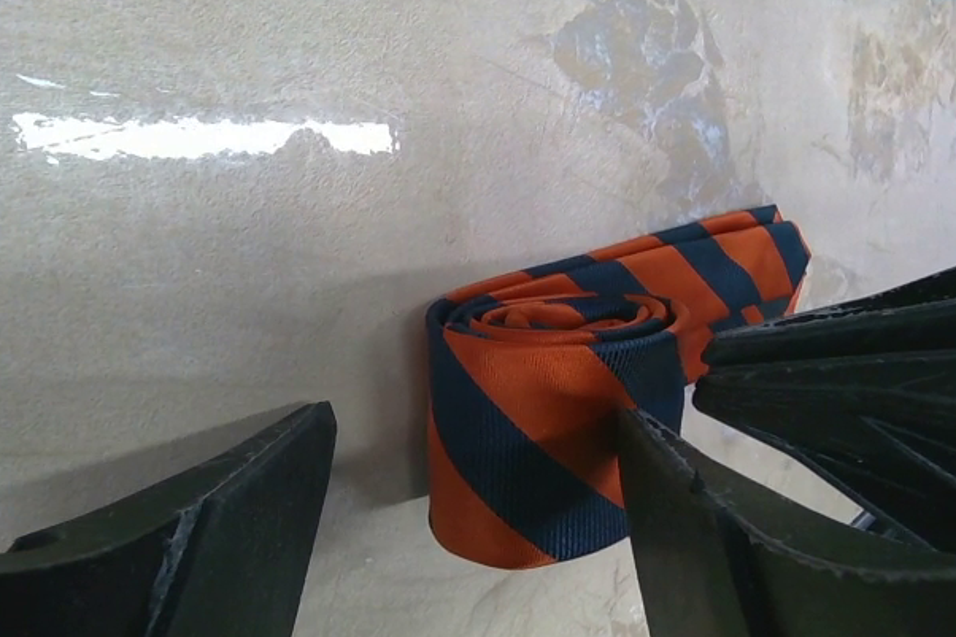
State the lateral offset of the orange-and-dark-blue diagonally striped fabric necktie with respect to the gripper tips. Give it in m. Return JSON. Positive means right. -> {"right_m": 0.016}
